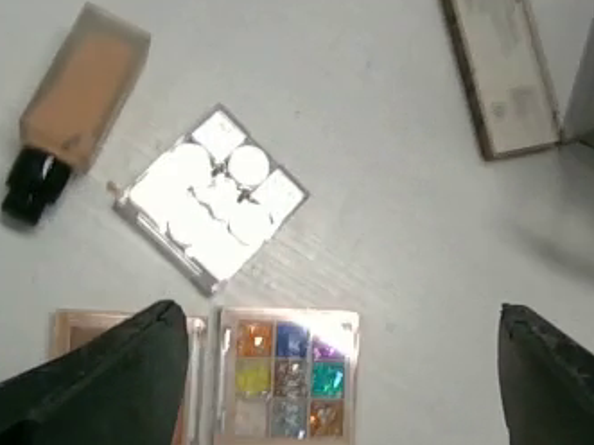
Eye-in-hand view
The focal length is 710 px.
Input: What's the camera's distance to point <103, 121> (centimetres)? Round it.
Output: about 32 centimeters
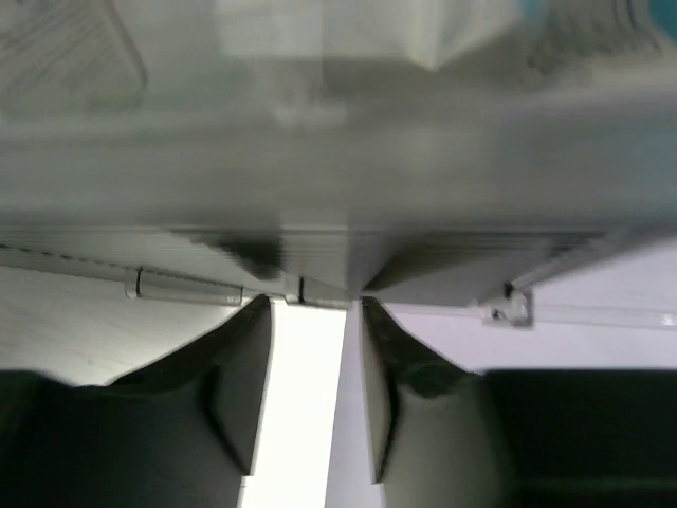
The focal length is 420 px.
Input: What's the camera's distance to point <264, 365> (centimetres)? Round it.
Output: about 13 centimeters
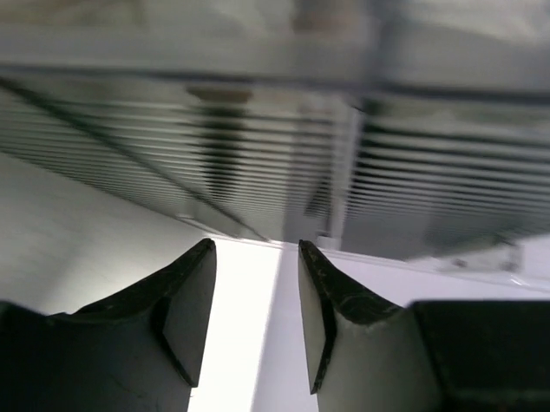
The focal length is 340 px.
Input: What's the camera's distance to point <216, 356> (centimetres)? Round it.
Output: about 35 centimeters
